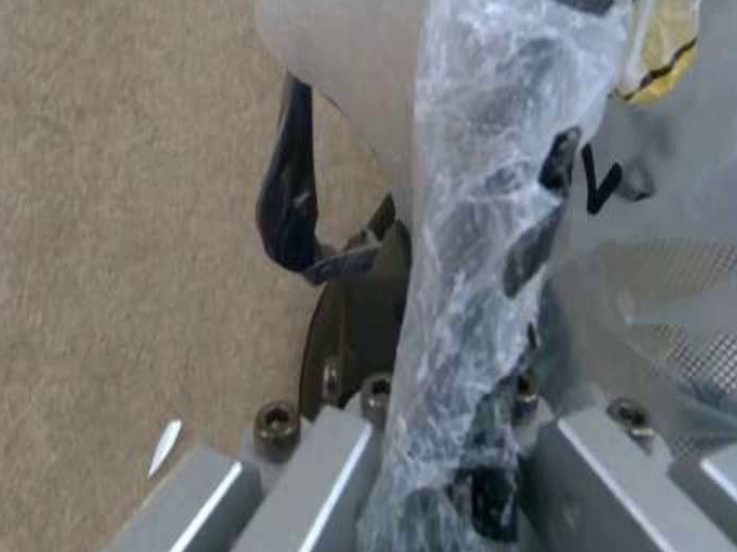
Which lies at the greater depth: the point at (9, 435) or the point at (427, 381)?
The point at (9, 435).
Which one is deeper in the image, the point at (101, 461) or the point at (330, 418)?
The point at (101, 461).
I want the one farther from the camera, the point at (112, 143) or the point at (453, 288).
The point at (112, 143).
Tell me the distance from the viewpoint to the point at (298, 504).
77 mm.
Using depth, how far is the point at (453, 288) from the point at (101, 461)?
292 mm.
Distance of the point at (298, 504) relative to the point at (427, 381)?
26 mm.
